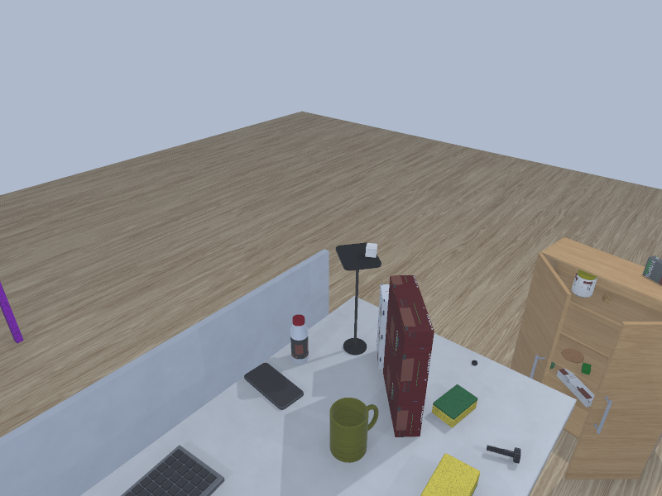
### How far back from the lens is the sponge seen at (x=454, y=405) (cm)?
106.6cm

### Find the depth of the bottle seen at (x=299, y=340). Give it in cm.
118.7cm

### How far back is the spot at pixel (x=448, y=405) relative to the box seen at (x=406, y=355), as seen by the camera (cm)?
14.9cm

